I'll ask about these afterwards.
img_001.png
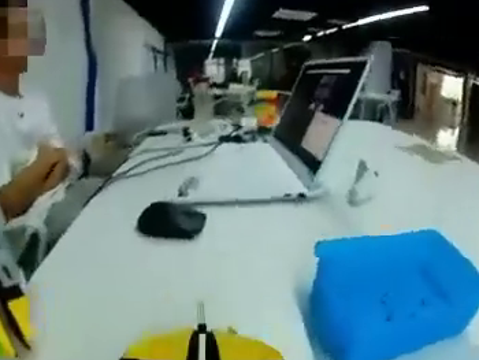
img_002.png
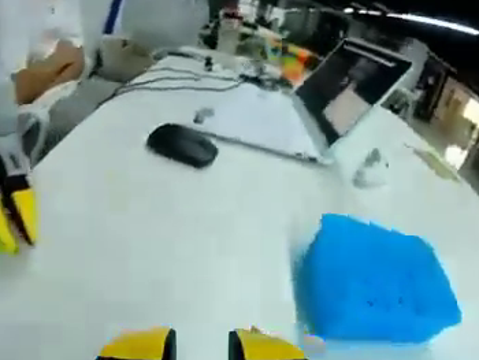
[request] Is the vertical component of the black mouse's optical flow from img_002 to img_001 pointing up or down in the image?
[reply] down
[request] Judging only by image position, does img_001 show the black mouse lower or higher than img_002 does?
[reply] lower
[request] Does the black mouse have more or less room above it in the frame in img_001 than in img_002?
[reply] more
